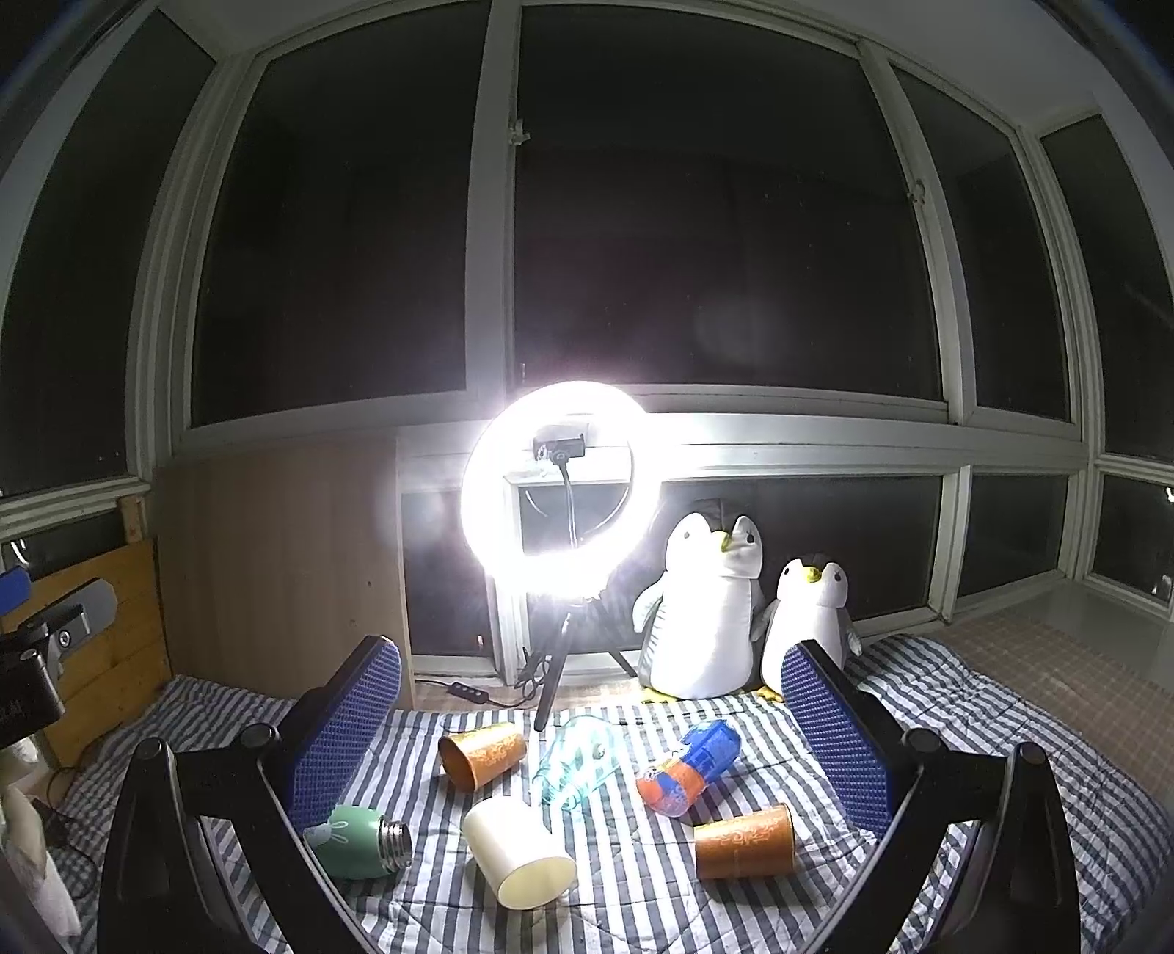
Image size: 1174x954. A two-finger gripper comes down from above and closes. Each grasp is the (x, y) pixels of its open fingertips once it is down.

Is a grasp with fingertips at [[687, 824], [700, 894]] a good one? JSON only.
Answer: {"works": false, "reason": "off_balance"}

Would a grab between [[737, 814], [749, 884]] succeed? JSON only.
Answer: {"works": true}

